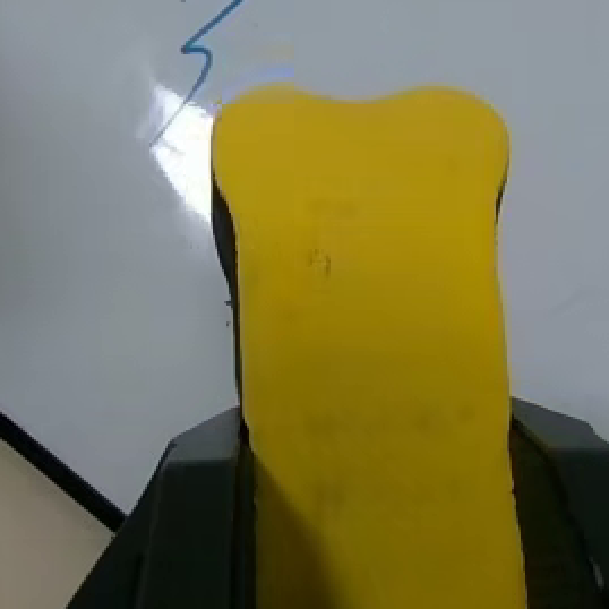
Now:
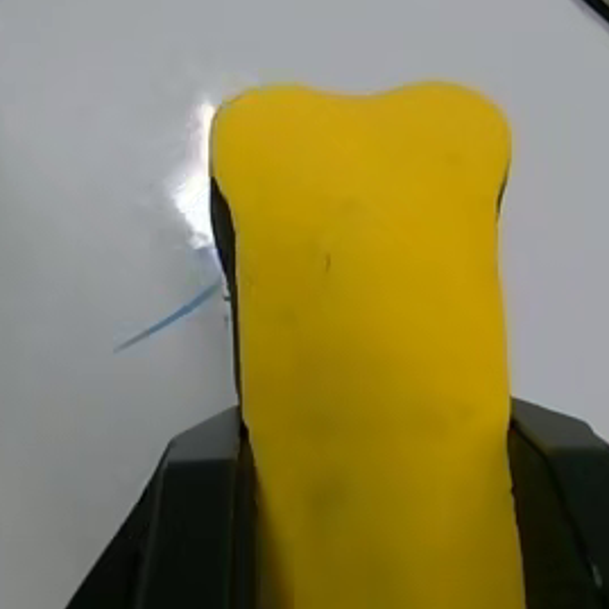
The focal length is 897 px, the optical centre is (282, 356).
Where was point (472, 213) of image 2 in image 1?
moved
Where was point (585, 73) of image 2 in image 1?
out of view
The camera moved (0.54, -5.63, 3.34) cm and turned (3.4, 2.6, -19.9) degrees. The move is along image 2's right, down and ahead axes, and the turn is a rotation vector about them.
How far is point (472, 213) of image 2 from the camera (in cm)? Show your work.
Match in image 1: it moved, so can't triangulate
Depth by eye: about 9.6 cm
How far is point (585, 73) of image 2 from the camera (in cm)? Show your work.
Match in image 1: out of view, so can't triangulate
Depth by eye: about 17.9 cm
